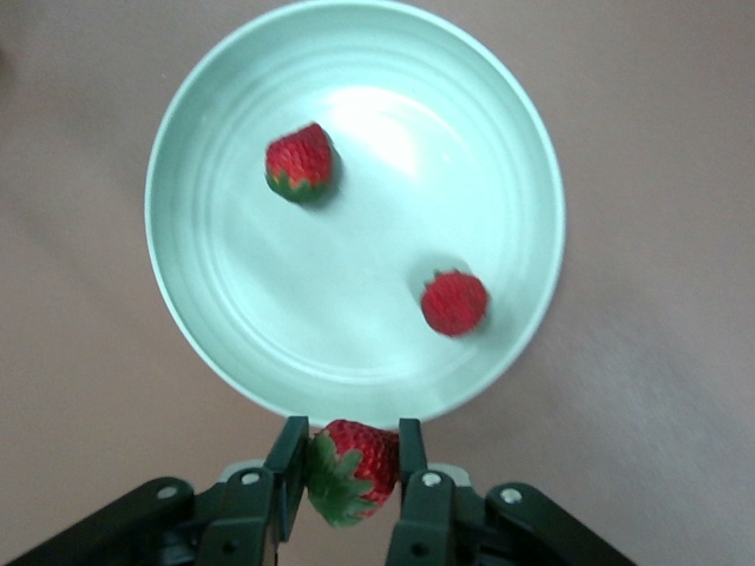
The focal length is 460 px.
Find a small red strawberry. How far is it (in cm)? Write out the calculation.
Pixel: (454, 301)
Edge pixels: (443, 334), (464, 273)
Size in pixels = √((464 - 443)² + (334 - 273)²) = 65 px
True size ≈ 3.0 cm
Depth = focal length · true size / size in pixels = 460 · 3.0 / 65 = 21.2 cm
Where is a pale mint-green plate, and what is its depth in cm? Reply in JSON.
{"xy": [295, 297], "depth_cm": 24.5}
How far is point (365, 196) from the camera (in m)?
0.230
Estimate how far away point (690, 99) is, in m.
0.202
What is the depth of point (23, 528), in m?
0.317
